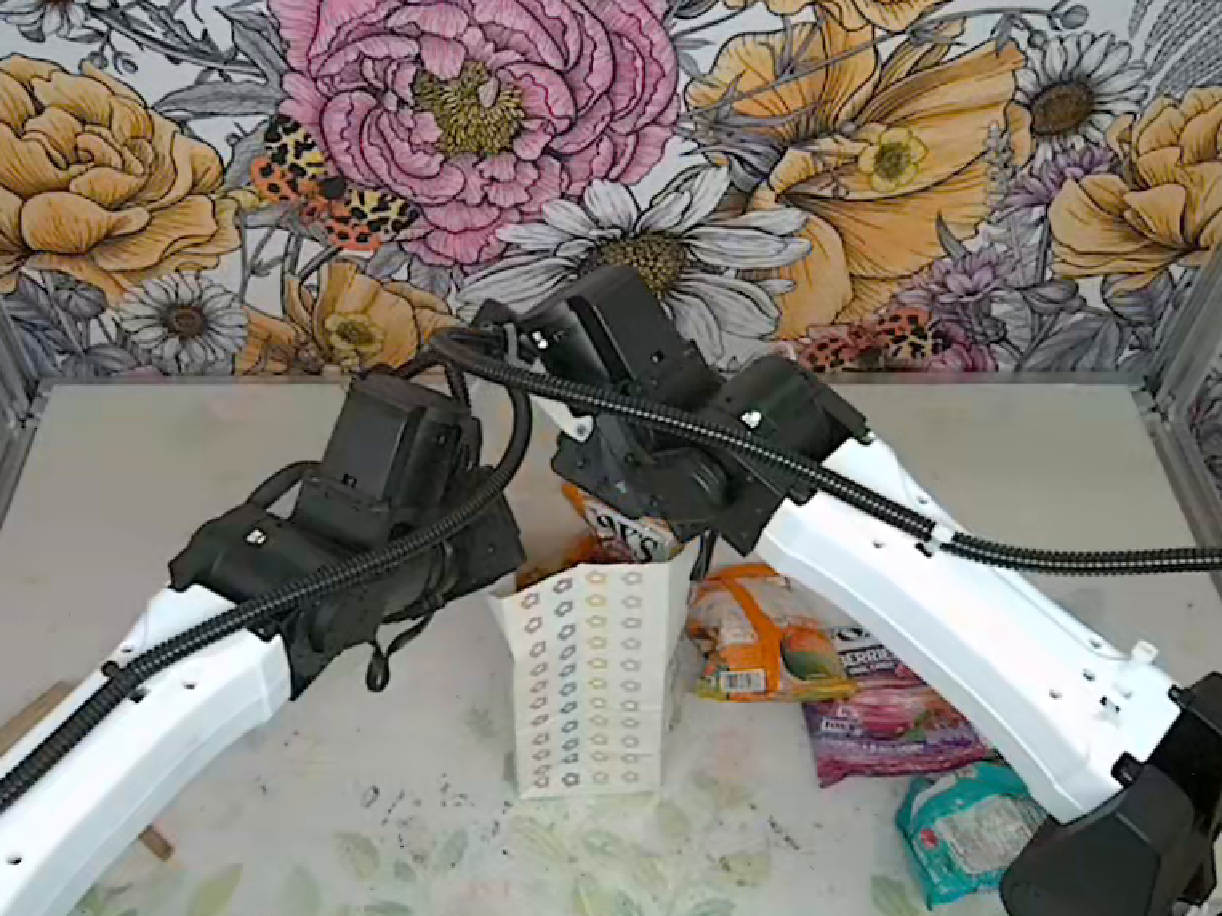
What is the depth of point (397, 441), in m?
0.588
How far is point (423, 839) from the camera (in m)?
0.926
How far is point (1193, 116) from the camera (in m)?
1.050
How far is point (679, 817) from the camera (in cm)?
93.9
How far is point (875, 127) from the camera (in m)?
1.060
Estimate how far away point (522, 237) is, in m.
1.136
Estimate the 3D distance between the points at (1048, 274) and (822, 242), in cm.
22.9
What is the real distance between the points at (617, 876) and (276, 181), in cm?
66.5
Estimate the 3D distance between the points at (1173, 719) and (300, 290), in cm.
89.8
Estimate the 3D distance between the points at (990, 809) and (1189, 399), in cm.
61.3
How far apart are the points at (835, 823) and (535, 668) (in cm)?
30.1
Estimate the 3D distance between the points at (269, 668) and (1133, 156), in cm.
93.0
